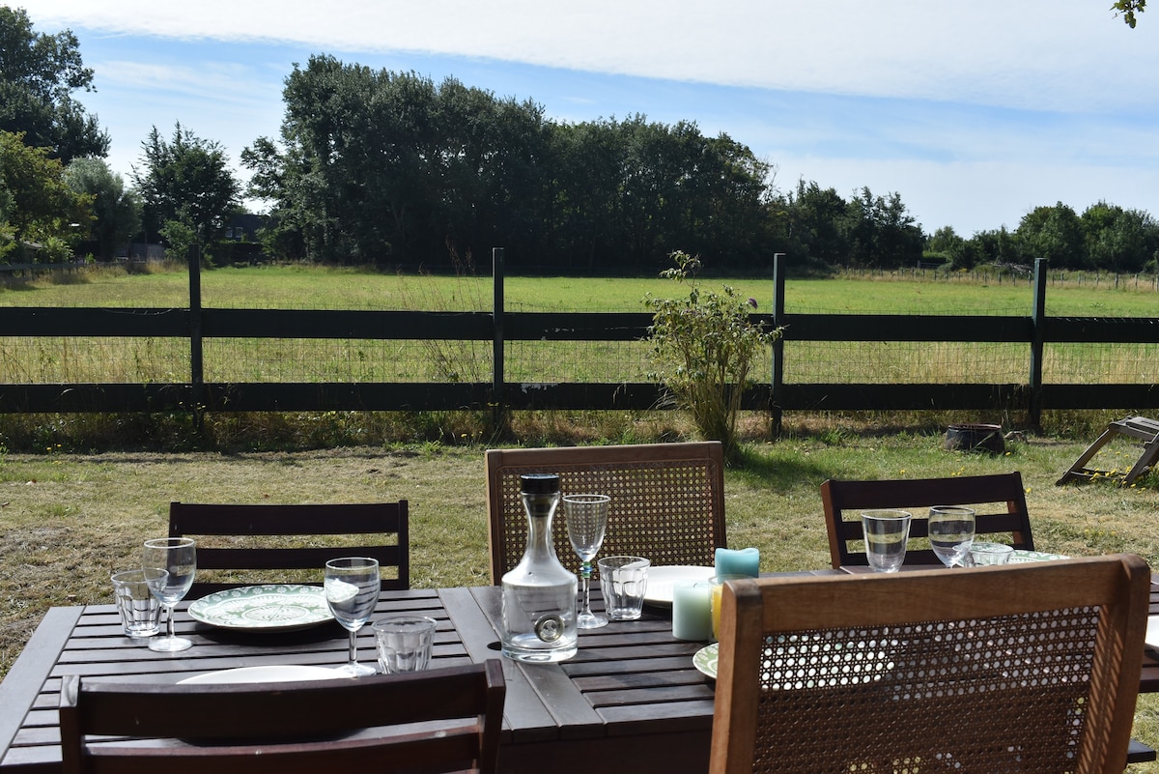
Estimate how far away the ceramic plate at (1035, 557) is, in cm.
259.2
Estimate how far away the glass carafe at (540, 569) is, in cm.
191.1
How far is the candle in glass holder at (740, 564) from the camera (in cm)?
214.6
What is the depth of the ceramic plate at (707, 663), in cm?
186.4
